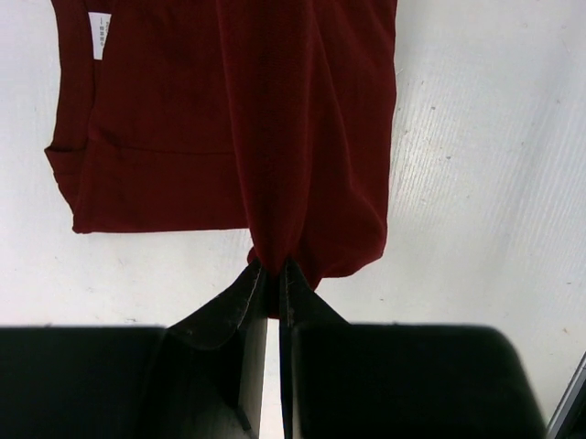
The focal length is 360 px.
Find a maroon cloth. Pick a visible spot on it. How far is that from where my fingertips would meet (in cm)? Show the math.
Where the fingertips would meet: at (276, 266), depth ≈ 14.9 cm
Maroon cloth: at (200, 81), depth ≈ 26.0 cm
Forward = object depth - fingertip depth = 26.0 - 14.9 = 11.1 cm
Right of the fingertips ≈ -6.0 cm
Down from the fingertips ≈ -12.2 cm
Distance = √(forward² + right² + down²) = √(11.1² + (-6.0)² + (-12.2)²) = 17.6 cm
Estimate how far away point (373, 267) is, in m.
0.305
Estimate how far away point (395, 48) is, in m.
0.250
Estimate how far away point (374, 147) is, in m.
0.242
